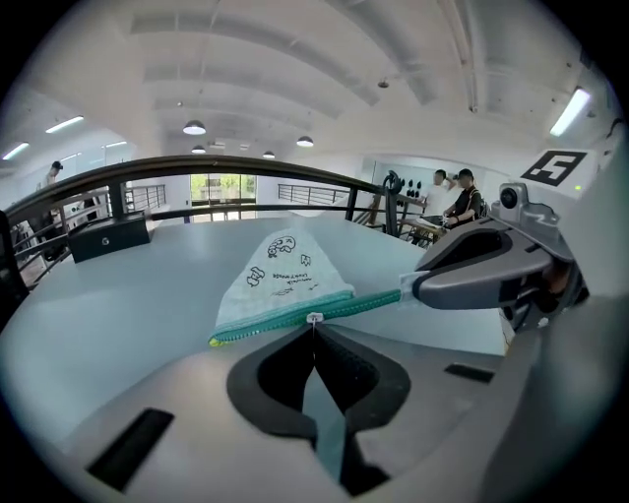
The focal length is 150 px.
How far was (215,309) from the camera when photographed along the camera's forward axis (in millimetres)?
162

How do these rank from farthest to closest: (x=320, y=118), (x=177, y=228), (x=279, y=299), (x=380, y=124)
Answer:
1. (x=320, y=118)
2. (x=380, y=124)
3. (x=177, y=228)
4. (x=279, y=299)

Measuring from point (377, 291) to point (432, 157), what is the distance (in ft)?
14.46

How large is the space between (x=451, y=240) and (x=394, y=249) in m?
0.39

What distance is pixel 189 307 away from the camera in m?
0.15

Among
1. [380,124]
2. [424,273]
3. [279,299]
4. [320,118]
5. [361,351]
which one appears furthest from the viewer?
[320,118]

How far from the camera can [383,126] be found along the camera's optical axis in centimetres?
324.3

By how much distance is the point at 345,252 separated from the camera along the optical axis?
0.39m

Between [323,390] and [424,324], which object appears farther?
[424,324]

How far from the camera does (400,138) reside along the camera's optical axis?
10.136ft

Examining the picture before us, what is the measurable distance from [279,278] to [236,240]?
0.917 feet

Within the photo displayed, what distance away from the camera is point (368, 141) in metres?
3.76

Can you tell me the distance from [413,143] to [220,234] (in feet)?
15.24

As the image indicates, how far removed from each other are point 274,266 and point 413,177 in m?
5.78

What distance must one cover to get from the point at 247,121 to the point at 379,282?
6069 mm

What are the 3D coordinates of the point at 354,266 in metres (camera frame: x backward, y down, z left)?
(-0.320, 0.033, -0.089)

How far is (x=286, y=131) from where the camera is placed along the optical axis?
184.78 inches

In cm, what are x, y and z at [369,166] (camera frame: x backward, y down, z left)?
(-460.2, -294.6, -191.1)

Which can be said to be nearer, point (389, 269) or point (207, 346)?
point (207, 346)

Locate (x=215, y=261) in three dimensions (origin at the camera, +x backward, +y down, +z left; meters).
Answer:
(-0.267, 0.020, 0.200)

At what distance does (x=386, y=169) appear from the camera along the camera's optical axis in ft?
15.41

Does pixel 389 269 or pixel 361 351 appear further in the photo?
pixel 389 269

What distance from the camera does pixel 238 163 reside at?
1.845 ft
